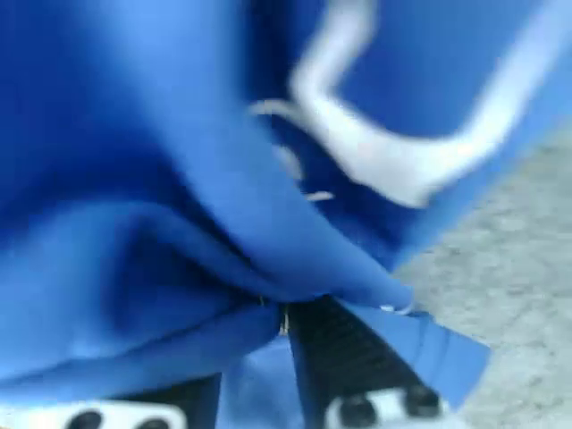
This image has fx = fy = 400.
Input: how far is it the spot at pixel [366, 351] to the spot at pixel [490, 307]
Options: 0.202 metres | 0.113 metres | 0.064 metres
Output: 0.064 metres
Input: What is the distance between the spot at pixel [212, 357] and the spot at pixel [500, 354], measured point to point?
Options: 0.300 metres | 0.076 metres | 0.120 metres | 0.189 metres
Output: 0.120 metres
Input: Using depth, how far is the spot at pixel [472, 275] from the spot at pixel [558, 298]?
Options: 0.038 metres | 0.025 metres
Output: 0.038 metres
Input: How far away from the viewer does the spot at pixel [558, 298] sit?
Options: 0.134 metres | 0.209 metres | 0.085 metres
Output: 0.134 metres
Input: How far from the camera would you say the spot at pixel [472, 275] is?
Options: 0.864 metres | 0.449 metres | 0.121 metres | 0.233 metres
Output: 0.121 metres
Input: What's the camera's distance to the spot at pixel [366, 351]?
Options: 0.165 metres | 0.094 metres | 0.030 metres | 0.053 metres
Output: 0.094 metres
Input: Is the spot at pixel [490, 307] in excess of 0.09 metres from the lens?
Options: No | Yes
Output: Yes
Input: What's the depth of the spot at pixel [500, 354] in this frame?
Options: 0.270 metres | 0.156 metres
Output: 0.156 metres
